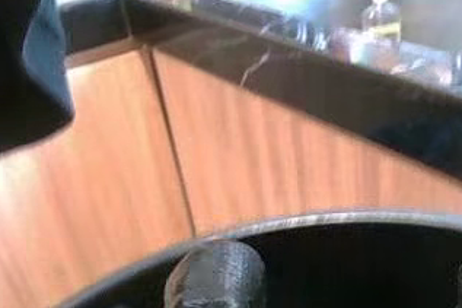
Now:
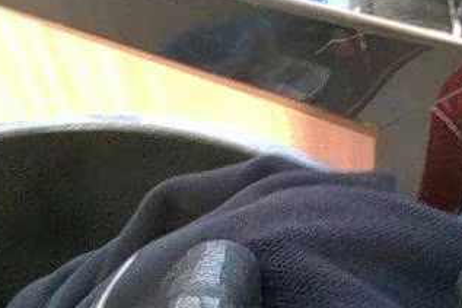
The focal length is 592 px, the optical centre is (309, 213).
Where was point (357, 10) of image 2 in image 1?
out of view
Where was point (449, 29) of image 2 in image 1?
out of view
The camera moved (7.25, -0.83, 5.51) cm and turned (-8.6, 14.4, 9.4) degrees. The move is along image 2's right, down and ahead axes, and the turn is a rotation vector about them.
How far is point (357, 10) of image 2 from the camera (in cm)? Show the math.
Match in image 1: out of view, so can't triangulate
Estimated depth ≈ 45.1 cm
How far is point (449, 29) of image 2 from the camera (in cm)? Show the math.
Match in image 1: out of view, so can't triangulate
Estimated depth ≈ 41.7 cm
